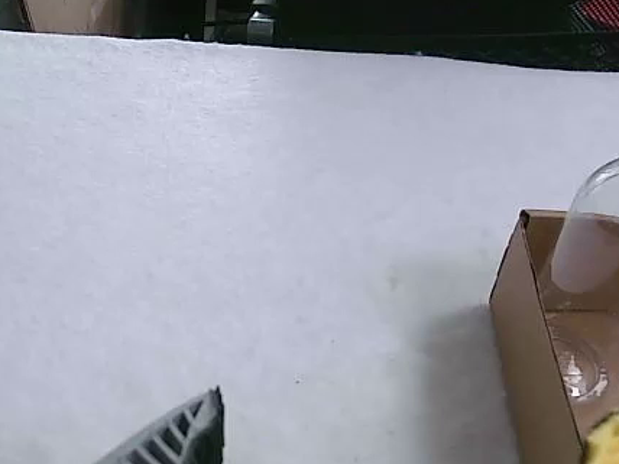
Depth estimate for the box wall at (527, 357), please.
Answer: I'd say 27.4cm.
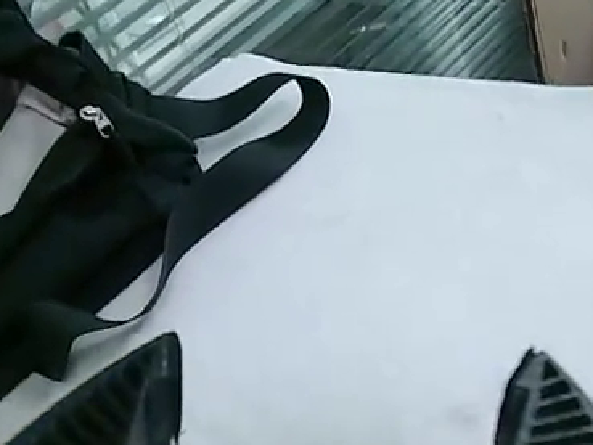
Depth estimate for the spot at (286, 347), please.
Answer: I'd say 43.6cm.
